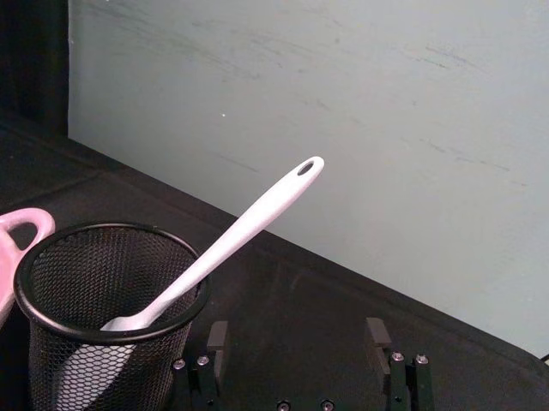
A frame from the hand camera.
The spot at (446,15) is it farther from camera than the spot at (47,297)? Answer yes or no.

yes

Find how much deeper the spot at (134,39) is than the spoon at (250,226) in this image. Give it in millimeters.

about 577 mm

Nearer to camera: the spot at (208,277), or the spot at (405,80)?

the spot at (208,277)

If you measured straight from the spoon at (250,226) to the spot at (47,297) with a ruler, what would you get, in millimeters?

about 122 mm

Give me the depth of the spot at (341,161). Give it in millimeters.

about 692 mm

